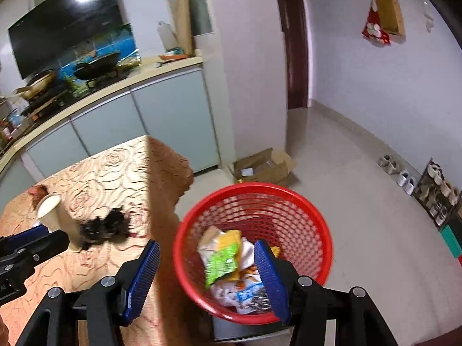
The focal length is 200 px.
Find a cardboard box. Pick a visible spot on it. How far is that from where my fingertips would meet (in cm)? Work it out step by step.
Where the fingertips would meet: at (208, 249), depth ≈ 12.9 cm
Cardboard box: at (271, 165), depth ≈ 99.3 cm
Forward = object depth - fingertip depth = 99.3 - 12.9 = 86.4 cm
Right of the fingertips ≈ 34.1 cm
Down from the fingertips ≈ -19.8 cm
Total distance = √(forward² + right² + down²) = √(86.4² + 34.1² + (-19.8)²) = 95.0 cm
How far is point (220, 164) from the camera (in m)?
1.346
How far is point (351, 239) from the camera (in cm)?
82.0
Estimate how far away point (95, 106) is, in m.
0.805
